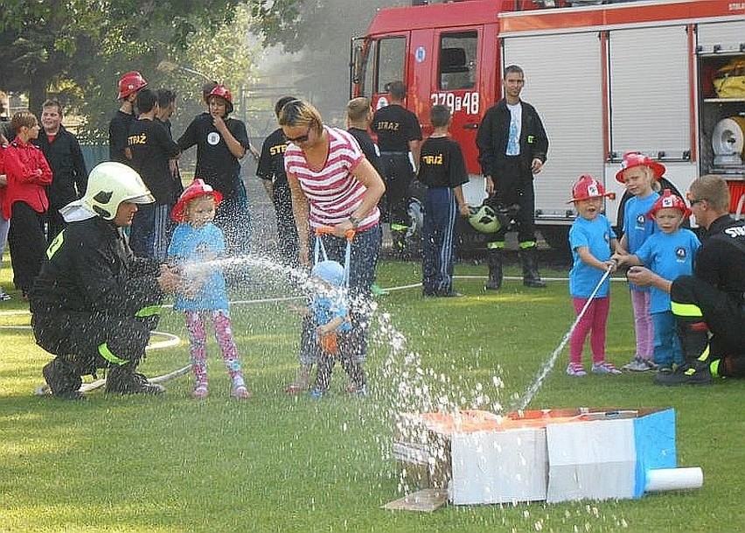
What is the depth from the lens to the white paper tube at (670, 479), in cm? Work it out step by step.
Opposite edges: (646, 481), (703, 476)
True span across the line of sight ≈ 24.2 cm
Apparent span = √((703 − 646)² + (481 − 476)²) = 57 px
Focal length ≈ 2230 px
Depth = focal length × true span ÷ apparent span = 2230 × 24.2 ÷ 57 = 946.8 cm
